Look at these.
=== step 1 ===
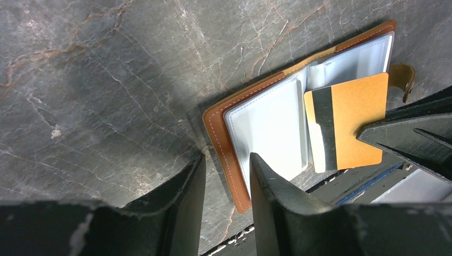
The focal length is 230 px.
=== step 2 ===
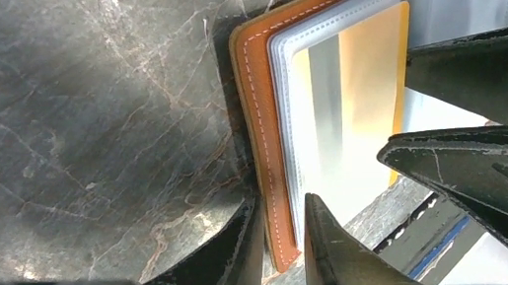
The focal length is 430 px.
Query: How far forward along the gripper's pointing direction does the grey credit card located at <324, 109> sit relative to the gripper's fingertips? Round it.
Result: Around 2 centimeters.
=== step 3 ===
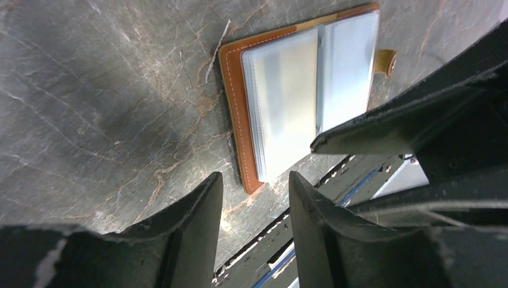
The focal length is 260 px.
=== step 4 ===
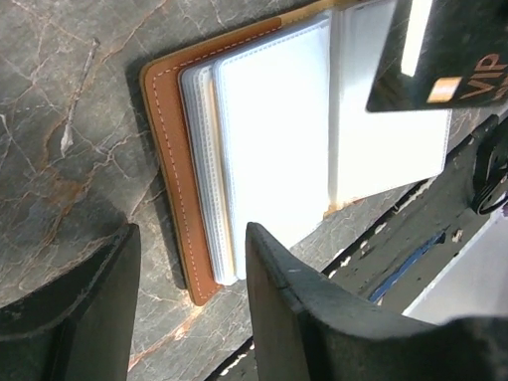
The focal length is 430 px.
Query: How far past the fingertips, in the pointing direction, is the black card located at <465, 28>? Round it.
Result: Around 4 centimeters.
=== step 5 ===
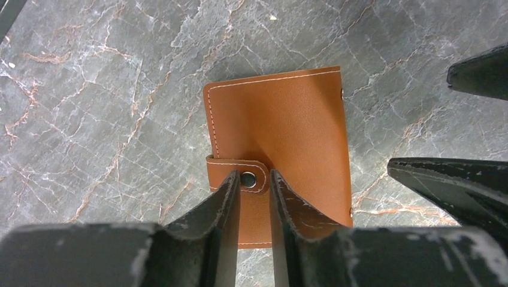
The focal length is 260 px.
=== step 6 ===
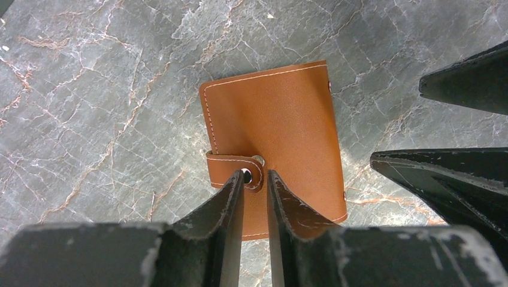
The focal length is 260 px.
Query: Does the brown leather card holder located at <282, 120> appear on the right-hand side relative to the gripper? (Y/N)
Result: Y.
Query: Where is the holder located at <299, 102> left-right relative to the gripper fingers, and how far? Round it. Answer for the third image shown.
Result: Right by 3 centimeters.
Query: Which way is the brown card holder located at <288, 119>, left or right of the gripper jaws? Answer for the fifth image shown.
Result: Right.
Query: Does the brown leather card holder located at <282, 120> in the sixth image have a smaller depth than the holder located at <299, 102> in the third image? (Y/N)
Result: Y.
